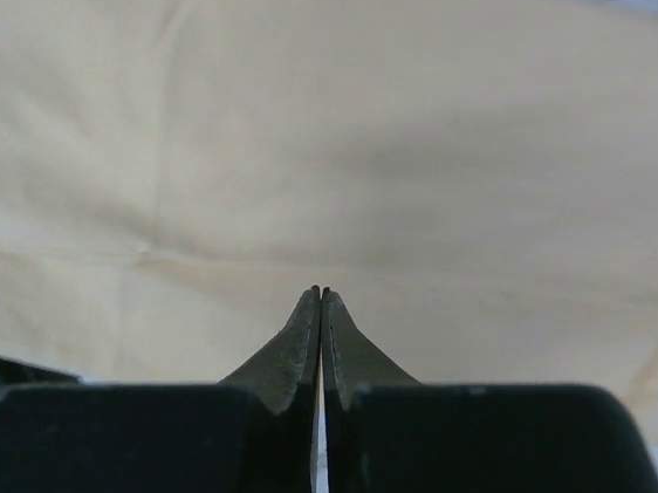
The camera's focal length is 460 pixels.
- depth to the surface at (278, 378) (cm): 8.0
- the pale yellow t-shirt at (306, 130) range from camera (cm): 19.7
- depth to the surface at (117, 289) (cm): 22.5
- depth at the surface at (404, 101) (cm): 19.4
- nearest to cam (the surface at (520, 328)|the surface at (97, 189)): surface at (97, 189)
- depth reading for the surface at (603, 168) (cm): 20.5
